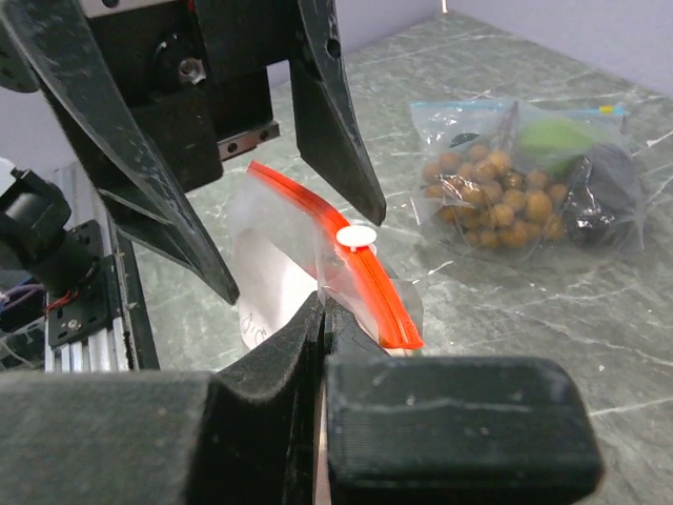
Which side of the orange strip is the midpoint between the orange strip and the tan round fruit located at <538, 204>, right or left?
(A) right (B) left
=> A
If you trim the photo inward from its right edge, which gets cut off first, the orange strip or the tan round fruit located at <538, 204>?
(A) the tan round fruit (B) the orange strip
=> A
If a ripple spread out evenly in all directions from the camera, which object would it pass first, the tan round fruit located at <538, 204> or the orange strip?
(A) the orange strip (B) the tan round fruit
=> A
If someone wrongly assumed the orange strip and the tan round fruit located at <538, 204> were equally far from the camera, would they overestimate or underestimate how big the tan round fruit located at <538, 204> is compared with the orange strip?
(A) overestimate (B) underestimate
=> B
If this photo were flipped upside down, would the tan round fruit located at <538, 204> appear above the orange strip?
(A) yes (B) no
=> B
